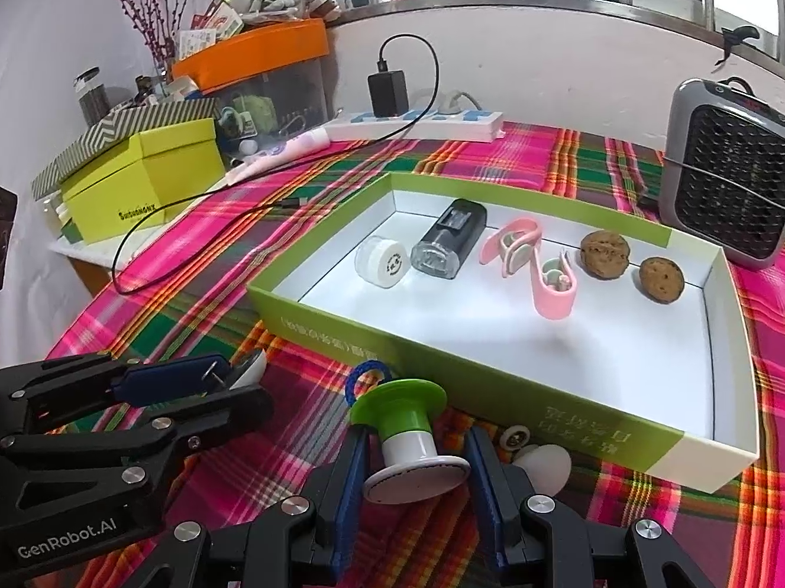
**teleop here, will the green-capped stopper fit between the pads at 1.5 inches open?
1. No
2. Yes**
2

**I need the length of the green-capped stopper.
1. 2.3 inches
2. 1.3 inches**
2

